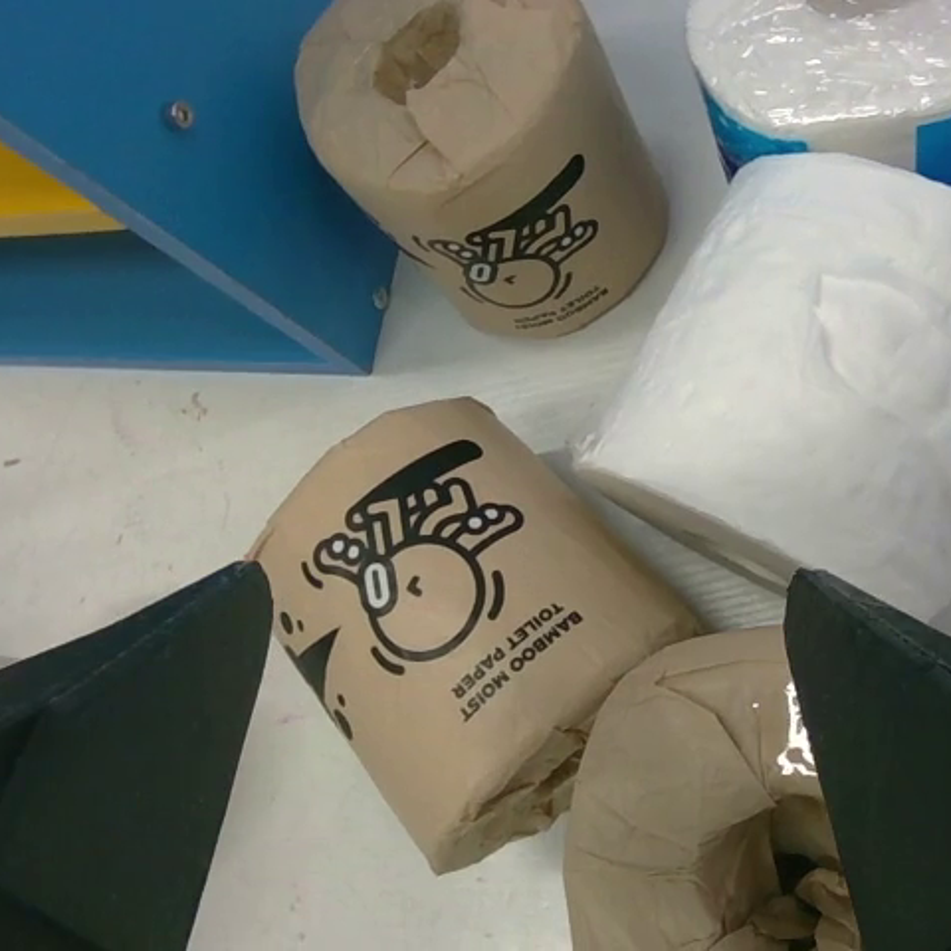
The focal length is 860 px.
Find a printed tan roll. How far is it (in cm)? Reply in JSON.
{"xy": [470, 129], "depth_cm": 25.9}
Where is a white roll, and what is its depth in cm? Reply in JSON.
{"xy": [813, 430], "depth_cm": 20.4}
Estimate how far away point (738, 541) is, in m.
0.22
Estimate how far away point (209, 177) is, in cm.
29.2
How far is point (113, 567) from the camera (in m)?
0.42
